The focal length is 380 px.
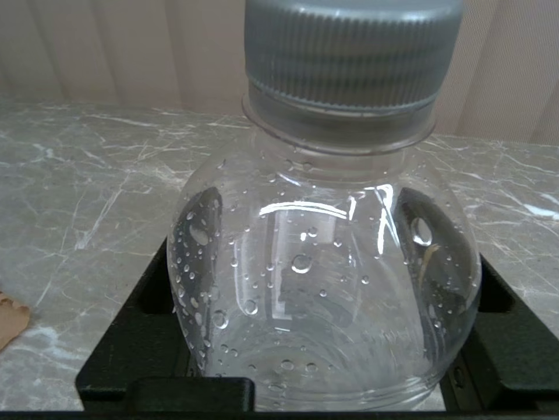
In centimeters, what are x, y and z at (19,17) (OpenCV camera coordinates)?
(-28.1, -20.8, 40.1)

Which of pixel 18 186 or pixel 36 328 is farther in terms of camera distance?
pixel 18 186

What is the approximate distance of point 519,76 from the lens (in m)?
0.352

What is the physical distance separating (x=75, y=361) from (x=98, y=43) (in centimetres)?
34.3

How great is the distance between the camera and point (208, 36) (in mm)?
381

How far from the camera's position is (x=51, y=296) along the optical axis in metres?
0.236

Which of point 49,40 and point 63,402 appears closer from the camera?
point 63,402

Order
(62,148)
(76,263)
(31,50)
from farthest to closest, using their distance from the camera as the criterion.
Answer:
1. (31,50)
2. (62,148)
3. (76,263)

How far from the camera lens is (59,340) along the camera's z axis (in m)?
0.213

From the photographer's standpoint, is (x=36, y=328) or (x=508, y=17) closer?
(x=36, y=328)

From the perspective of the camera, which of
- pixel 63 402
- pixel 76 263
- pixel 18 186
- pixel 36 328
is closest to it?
pixel 63 402

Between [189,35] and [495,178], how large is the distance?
32.7 centimetres

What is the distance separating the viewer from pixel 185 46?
0.392 metres

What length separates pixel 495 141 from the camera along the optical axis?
1.282ft

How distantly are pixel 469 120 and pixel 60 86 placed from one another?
46.7cm

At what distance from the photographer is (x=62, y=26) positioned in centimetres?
40.0

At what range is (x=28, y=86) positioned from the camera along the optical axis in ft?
1.499

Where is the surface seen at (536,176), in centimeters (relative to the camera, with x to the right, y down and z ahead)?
(23.6, -3.1, 34.3)

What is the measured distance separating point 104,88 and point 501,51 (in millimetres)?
421

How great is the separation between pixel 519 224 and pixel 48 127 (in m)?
0.464

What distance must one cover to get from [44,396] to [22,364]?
26 millimetres

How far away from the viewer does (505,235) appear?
28.4 cm

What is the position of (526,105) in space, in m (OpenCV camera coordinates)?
(0.243, -0.103, 0.367)
